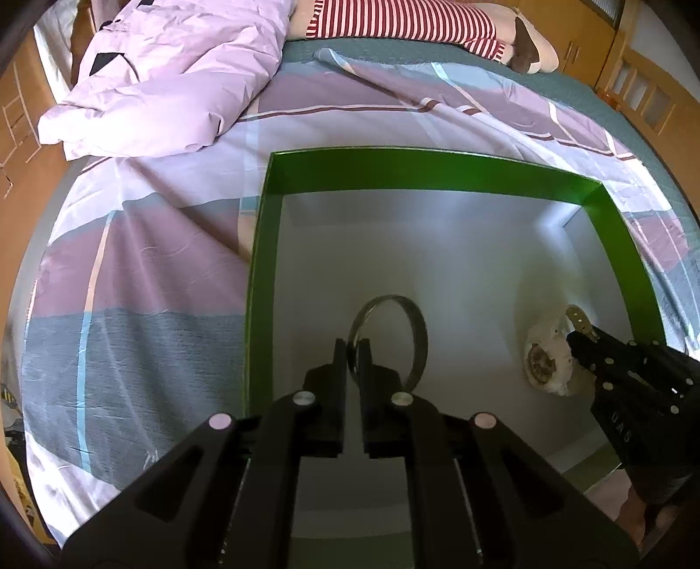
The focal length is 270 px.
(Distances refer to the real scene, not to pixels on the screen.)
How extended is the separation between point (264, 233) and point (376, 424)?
0.316 ft

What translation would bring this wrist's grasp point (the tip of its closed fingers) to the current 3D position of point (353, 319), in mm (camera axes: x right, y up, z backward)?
(2, 9, -37)

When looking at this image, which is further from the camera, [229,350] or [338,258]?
[338,258]

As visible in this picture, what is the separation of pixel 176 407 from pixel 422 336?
172 millimetres

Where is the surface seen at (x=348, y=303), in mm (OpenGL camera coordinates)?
(-1, -16, -173)

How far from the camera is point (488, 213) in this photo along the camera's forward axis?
0.191 m

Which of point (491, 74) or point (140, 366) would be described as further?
point (491, 74)

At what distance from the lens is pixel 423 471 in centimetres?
4.7

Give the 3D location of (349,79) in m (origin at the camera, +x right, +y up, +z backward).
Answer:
(-0.002, 0.306, -0.332)

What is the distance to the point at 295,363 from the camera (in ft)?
0.506

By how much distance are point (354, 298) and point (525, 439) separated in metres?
0.159

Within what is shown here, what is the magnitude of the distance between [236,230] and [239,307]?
6.7 centimetres

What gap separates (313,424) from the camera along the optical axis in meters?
0.069

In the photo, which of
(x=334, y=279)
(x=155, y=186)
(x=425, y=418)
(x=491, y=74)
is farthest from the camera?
(x=491, y=74)

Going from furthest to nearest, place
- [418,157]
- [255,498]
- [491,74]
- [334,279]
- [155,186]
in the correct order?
[491,74], [155,186], [334,279], [418,157], [255,498]

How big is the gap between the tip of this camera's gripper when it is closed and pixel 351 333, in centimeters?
2.6

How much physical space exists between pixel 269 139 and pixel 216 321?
8.01 inches

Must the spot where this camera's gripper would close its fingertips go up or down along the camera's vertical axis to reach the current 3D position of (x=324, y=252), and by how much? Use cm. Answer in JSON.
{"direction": "up", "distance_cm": 5.3}

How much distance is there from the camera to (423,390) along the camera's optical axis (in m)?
0.149

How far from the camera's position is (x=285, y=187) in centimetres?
15.8

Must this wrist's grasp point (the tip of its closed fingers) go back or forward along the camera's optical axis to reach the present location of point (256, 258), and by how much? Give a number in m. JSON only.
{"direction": "back", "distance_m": 0.020}

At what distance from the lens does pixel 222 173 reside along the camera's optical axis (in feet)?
0.766

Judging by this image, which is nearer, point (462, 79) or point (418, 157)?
point (418, 157)

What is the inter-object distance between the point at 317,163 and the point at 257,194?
98mm

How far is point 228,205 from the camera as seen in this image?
0.213m

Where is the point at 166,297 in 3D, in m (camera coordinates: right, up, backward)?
(-0.139, -0.014, -0.169)

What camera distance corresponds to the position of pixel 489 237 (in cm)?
20.1
